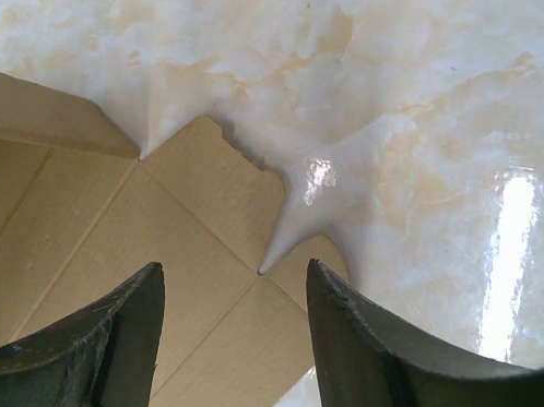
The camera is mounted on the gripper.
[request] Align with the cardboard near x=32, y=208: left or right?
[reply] Left.
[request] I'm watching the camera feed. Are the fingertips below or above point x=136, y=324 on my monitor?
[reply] Above.
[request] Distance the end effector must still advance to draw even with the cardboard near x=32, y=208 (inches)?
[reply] 3.5 in.
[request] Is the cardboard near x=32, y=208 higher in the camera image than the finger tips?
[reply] Yes.
